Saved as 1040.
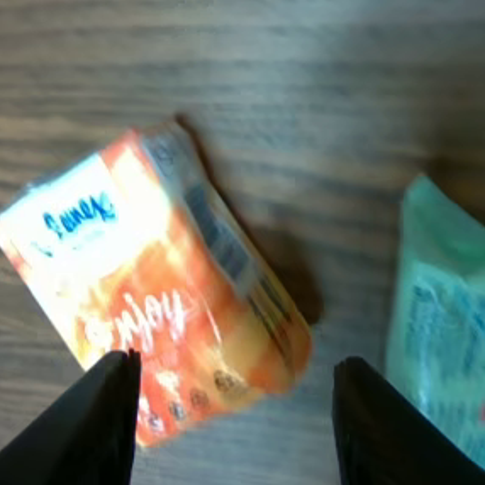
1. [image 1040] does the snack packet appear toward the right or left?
left
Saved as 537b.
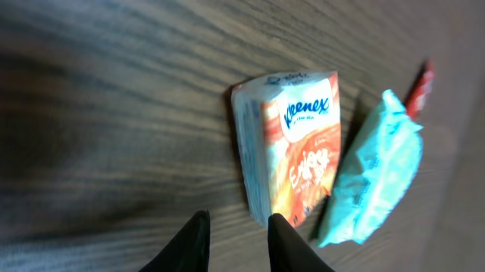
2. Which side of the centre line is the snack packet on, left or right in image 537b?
right
